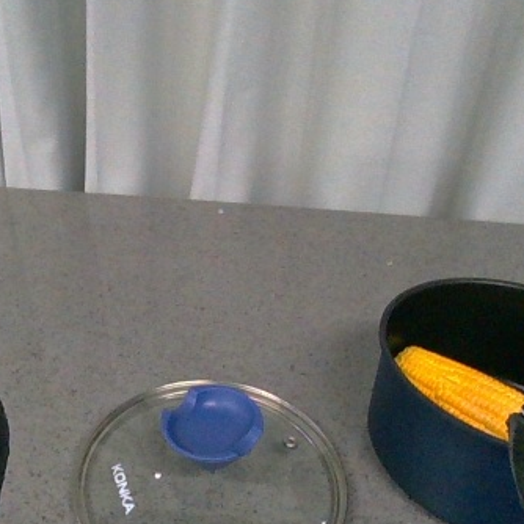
Operator check: the corn at [469, 394] left or right of TCP?

right

After a 6 inches push forward along its pointing axis, is the end effector still shy of the corn at [469, 394]?

yes

